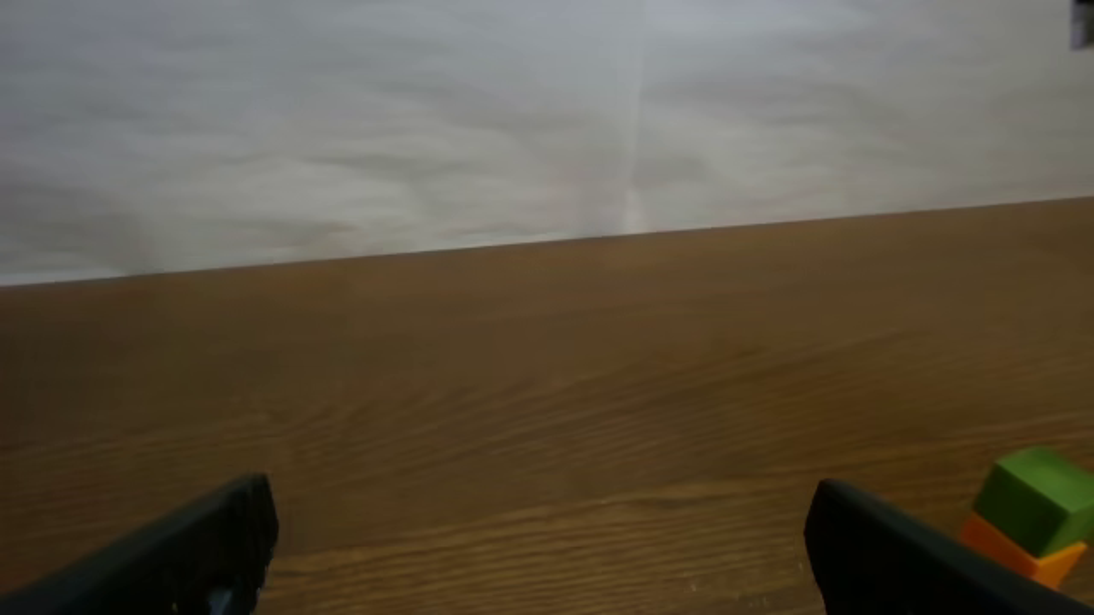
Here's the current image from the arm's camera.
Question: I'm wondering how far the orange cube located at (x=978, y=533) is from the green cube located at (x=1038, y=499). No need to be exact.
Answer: 3 centimetres

